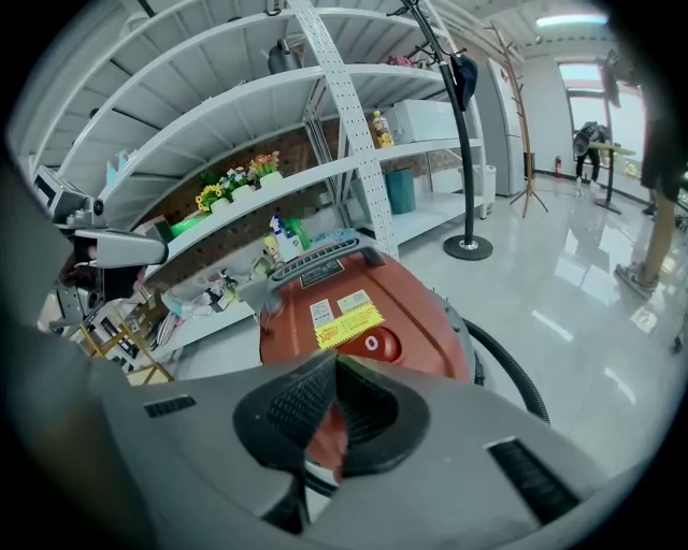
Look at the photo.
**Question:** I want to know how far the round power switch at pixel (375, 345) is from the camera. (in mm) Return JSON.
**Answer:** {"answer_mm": 117}

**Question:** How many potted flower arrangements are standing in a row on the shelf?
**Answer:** There are three potted flower arrangements on the shelf.

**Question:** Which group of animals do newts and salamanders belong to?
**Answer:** Newts and salamanders are amphibians.

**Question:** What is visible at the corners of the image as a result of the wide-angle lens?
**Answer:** The corners of the image are dark, as the lens produces a rounded, vignetted view.

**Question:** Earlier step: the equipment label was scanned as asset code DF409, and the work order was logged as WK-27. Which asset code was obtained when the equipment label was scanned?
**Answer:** The asset code obtained from the equipment label was DF409.

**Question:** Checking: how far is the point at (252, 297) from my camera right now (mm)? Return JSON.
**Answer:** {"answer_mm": 368}

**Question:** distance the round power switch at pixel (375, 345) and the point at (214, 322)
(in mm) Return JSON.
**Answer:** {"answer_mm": 919}

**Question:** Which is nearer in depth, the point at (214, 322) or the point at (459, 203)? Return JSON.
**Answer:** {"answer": "point at (214, 322)"}

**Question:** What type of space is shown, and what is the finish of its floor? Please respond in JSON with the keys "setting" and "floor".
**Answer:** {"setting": "indoor room with metal shelving", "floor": "glossy and light-coloured"}

